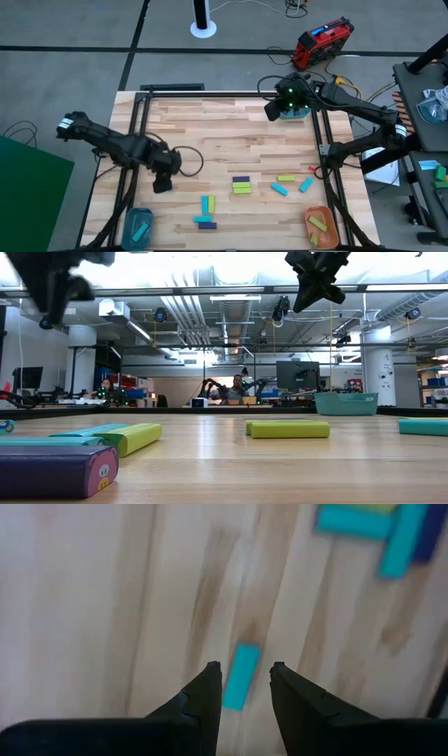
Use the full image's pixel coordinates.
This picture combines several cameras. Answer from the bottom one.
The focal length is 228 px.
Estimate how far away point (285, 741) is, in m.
0.085
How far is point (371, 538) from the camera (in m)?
0.235
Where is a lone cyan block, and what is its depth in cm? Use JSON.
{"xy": [239, 687], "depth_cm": 25.3}
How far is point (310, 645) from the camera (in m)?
0.264
